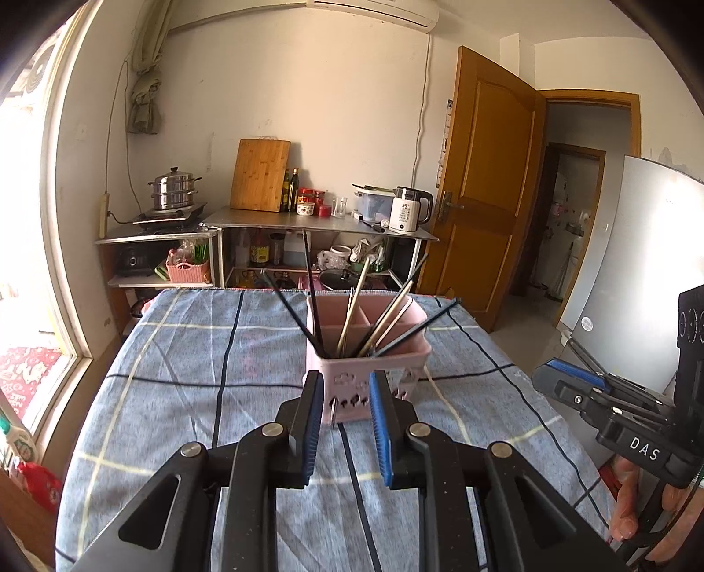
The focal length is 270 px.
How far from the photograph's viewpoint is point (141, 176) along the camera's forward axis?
1.18 meters

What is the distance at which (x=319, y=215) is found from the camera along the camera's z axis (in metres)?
1.50

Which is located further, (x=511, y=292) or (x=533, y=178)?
(x=511, y=292)

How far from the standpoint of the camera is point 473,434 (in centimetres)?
33.2

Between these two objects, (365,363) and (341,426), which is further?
(341,426)

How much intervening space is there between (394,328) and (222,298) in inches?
15.88

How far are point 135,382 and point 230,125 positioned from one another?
5.107 feet

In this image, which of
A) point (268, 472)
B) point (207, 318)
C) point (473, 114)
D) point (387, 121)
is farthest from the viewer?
point (387, 121)

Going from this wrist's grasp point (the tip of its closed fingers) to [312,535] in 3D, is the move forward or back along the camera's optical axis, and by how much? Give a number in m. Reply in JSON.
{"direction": "forward", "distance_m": 0.066}

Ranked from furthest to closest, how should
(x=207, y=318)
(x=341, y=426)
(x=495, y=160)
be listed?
(x=495, y=160) > (x=207, y=318) > (x=341, y=426)

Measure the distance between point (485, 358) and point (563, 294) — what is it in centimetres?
389.7

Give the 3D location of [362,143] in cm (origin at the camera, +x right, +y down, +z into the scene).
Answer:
(8.7, -102.0, 145.2)

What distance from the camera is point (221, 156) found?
1.31 meters

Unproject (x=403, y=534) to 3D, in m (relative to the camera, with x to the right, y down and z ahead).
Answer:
(0.057, 0.237, 0.205)

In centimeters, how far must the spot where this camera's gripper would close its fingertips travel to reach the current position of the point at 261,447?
6.6

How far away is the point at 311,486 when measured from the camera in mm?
248

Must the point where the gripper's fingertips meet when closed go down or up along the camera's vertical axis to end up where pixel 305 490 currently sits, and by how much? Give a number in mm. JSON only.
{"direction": "down", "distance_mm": 163}

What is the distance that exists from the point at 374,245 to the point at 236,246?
2.740 feet

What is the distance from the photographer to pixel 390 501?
24.2cm

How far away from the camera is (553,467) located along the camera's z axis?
0.867 ft

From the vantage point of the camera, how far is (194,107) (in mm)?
1092

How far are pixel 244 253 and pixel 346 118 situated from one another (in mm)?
1035

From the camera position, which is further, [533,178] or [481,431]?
[533,178]

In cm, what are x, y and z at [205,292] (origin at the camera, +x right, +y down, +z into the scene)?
(-33.8, -3.7, 57.5)

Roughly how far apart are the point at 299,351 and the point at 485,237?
5.094 ft

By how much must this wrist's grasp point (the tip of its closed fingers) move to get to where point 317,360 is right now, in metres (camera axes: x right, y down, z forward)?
(-0.034, 0.022, 0.159)

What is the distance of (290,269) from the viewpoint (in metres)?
1.58
